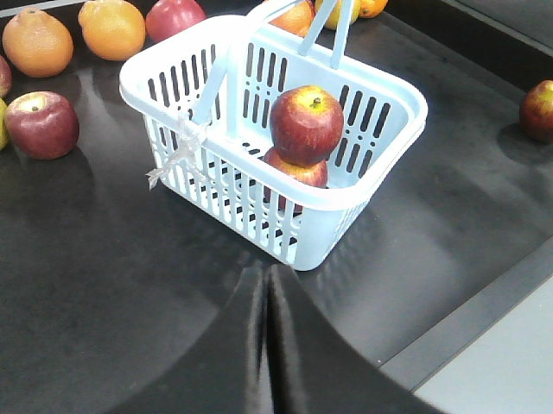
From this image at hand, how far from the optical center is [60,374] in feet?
1.182

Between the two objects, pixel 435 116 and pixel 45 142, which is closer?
pixel 45 142

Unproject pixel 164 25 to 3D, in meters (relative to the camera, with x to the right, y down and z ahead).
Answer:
(-0.141, -0.254, 0.644)

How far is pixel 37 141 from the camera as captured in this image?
492 millimetres

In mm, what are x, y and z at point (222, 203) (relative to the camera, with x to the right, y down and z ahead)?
(-36, 12, 431)

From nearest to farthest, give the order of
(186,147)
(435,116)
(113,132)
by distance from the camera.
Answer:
(186,147), (113,132), (435,116)

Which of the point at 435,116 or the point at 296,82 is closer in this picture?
the point at 296,82

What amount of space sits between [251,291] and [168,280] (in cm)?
34.5

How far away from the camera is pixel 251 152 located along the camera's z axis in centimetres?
55.5

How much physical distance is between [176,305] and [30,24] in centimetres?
44.7

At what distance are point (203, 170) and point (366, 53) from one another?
47.9 cm

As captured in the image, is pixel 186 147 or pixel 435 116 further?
pixel 435 116

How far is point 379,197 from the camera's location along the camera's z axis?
1.691 feet

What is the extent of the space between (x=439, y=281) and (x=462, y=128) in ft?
0.917

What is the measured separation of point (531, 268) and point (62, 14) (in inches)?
27.99

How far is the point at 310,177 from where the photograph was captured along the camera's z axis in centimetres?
44.2

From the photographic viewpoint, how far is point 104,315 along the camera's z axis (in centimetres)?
39.8

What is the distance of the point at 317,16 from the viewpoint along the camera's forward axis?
422 millimetres

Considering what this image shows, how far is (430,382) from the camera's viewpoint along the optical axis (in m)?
0.338

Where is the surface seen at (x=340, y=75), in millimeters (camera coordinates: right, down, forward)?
(87, -124, 447)

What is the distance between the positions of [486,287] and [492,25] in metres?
0.492

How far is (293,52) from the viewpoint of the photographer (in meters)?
0.470

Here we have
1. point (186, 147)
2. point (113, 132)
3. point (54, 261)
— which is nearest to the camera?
point (186, 147)
